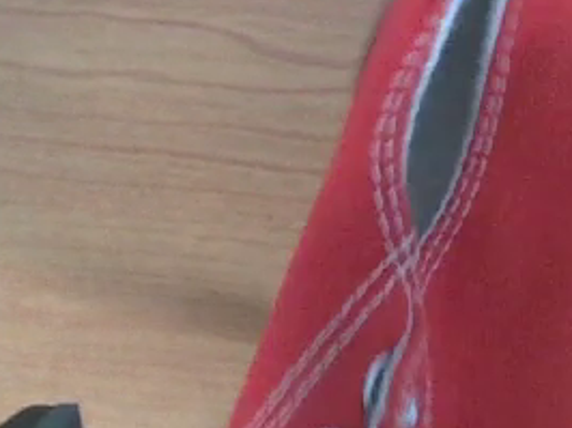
distance camera to the red shoe at <536, 222> ... 13.7 cm
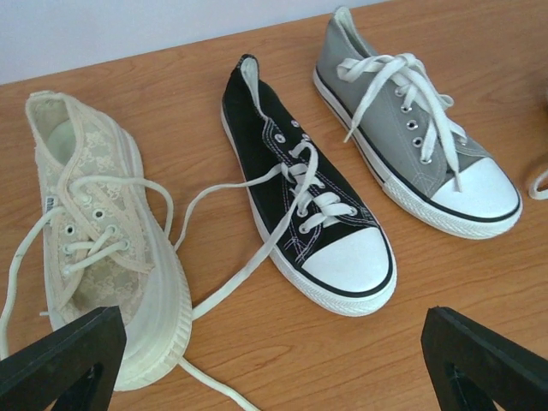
distance camera to the cream high-top at <102, 265> ... 24.0 cm
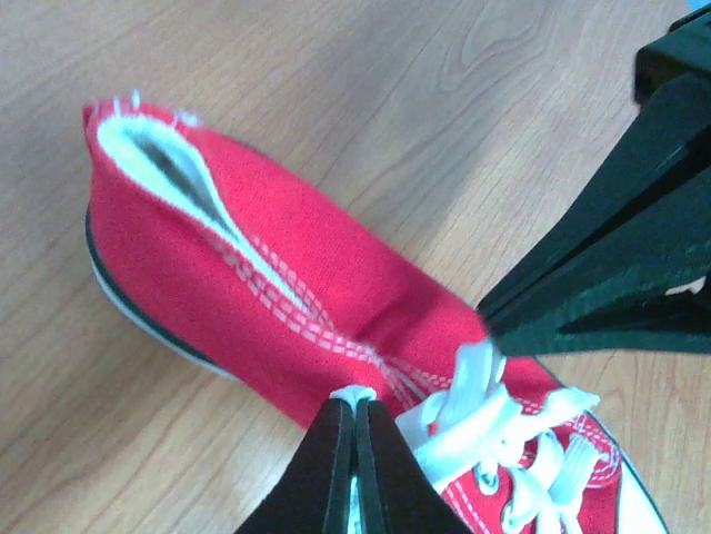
distance camera to the spot at <57, 427> ... 12.1 cm
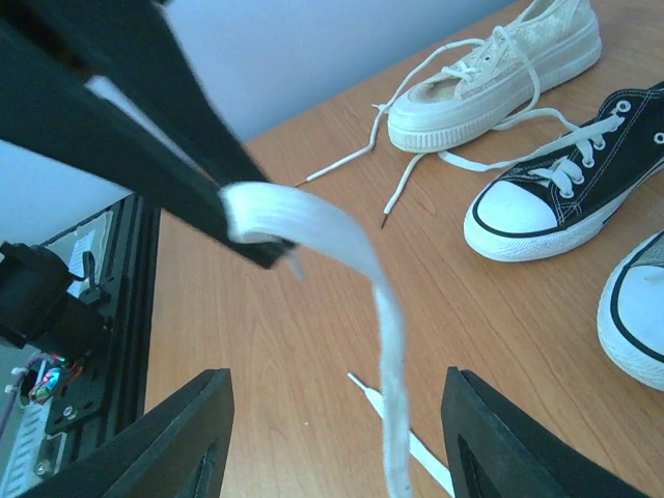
distance camera to the cream shoe at <498, 73> ... 40.4 cm
